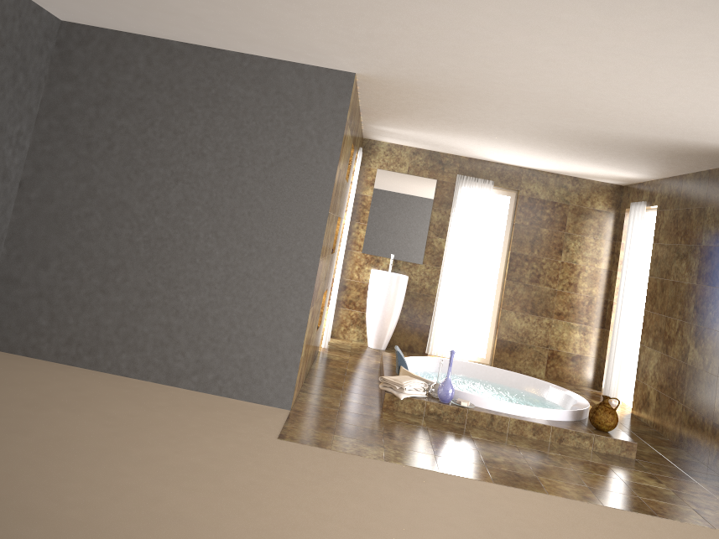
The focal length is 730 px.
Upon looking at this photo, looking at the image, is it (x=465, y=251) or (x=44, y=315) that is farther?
(x=465, y=251)

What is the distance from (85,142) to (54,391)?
1799mm

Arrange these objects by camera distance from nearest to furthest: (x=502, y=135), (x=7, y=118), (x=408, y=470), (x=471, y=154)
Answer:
1. (x=408, y=470)
2. (x=7, y=118)
3. (x=502, y=135)
4. (x=471, y=154)

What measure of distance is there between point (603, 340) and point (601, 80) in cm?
549

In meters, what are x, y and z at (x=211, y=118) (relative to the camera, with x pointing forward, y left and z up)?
(5.37, 1.12, 1.13)

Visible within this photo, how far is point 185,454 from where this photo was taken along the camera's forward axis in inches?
164

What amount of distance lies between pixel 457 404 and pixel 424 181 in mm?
3764

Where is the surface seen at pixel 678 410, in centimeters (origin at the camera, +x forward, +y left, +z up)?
(694, -288, -123)

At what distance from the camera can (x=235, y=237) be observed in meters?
5.42

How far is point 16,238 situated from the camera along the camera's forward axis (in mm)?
5451

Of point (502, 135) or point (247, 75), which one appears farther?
point (502, 135)

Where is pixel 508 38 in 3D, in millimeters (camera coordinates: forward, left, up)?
(3764, -811, 1233)

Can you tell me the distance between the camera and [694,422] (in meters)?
6.60

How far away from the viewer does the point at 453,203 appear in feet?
30.0

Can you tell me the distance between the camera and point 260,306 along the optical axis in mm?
5439

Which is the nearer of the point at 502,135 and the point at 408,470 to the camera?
the point at 408,470

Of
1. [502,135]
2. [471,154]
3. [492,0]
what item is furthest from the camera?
[471,154]

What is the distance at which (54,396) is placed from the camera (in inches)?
185

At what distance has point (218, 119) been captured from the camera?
537cm

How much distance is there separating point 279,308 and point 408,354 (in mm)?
3881

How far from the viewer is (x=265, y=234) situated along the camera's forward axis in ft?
17.8

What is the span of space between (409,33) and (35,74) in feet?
9.70

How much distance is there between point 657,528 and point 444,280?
492 centimetres
